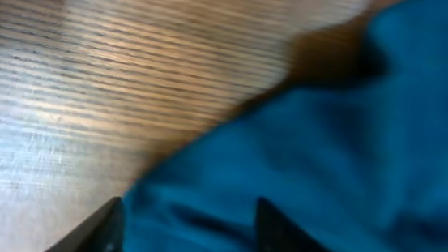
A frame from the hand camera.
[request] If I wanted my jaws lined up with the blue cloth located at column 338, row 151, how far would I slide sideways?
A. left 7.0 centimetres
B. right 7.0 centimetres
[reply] B
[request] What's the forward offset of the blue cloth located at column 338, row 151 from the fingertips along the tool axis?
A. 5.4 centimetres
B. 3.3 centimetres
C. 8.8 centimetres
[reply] B
